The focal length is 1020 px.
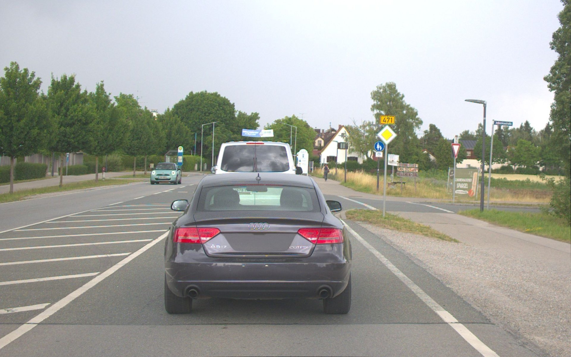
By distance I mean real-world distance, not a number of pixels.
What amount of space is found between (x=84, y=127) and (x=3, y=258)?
4907 cm

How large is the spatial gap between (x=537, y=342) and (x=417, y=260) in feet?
21.9

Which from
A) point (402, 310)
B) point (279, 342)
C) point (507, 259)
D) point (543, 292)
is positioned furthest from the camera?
point (507, 259)

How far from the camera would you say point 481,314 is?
406 inches

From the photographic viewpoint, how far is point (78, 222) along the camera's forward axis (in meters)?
24.7

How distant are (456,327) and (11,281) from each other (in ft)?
19.9

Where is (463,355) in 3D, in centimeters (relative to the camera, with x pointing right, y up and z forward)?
(142, -141, 802)

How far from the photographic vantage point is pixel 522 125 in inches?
1502

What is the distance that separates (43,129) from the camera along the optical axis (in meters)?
52.2

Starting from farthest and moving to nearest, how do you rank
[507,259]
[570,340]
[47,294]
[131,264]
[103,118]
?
[103,118] > [507,259] > [131,264] > [47,294] > [570,340]

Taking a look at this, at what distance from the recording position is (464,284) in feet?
43.3

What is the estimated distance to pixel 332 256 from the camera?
9056mm

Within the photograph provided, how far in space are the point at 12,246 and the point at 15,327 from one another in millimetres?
8743

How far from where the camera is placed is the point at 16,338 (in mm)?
8601

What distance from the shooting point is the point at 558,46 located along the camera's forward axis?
49.4 meters

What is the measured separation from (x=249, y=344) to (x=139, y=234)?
41.1ft

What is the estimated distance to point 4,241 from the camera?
1882 centimetres

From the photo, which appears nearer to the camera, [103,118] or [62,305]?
[62,305]

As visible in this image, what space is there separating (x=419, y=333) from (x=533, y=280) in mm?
5993

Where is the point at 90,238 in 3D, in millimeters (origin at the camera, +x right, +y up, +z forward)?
(-3712, -1209, 19549)

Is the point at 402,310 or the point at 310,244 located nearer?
the point at 310,244

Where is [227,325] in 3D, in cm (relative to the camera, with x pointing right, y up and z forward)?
(-52, -139, 948)

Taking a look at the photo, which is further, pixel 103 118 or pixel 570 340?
pixel 103 118
